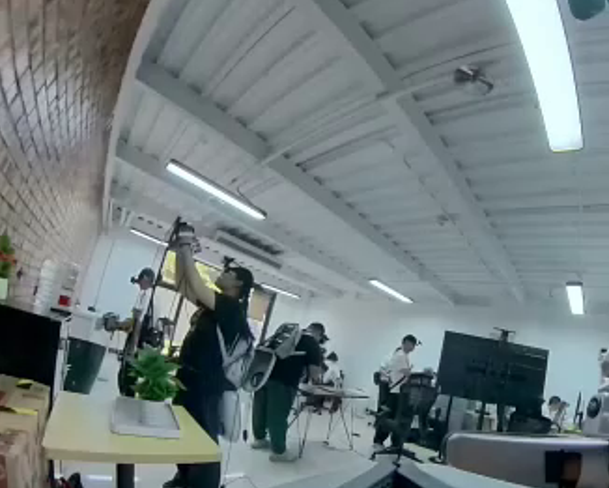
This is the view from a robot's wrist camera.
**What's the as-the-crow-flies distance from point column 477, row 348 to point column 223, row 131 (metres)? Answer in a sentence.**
The segment joining point column 477, row 348 and point column 223, row 131 has a length of 3.23 metres.

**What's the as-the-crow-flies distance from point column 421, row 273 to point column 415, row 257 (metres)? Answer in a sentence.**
The segment joining point column 421, row 273 and point column 415, row 257 has a length of 0.36 metres.

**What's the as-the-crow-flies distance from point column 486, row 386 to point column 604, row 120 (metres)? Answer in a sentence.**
The segment joining point column 486, row 386 and point column 604, row 120 has a length of 2.55 metres.

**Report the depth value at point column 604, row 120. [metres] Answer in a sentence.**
In camera coordinates, point column 604, row 120 has a depth of 1.13 metres.

